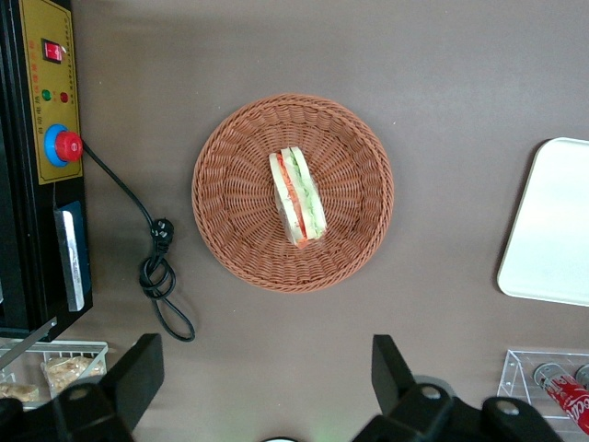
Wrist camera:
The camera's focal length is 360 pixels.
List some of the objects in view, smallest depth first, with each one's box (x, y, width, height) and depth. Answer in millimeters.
1. wrapped sandwich: [269, 147, 58, 102], 476 mm
2. red soda can: [533, 363, 56, 72], 567 mm
3. round wicker basket: [192, 94, 202, 199], 569 mm
4. white tray: [498, 138, 91, 168], 588 mm
5. packaged bread: [41, 356, 65, 40], 617 mm
6. white wire basket: [497, 350, 92, 92], 653 mm
7. white wire basket: [0, 340, 109, 70], 657 mm

